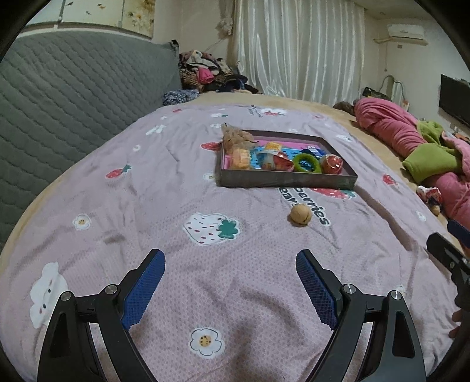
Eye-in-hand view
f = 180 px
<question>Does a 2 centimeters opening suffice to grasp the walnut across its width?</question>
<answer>no</answer>
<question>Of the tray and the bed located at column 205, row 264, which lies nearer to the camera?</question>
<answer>The bed is nearer.</answer>
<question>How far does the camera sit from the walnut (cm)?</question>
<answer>Its depth is about 25.2 centimeters.</answer>
